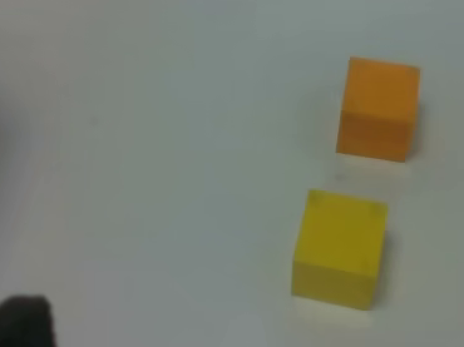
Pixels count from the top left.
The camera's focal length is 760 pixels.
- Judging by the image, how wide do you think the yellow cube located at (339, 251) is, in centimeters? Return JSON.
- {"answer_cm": 4.1}
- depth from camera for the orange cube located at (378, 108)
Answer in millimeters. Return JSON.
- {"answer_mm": 415}
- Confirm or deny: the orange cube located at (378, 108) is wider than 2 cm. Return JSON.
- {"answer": true}
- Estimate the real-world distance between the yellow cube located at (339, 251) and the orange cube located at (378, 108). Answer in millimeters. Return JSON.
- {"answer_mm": 91}
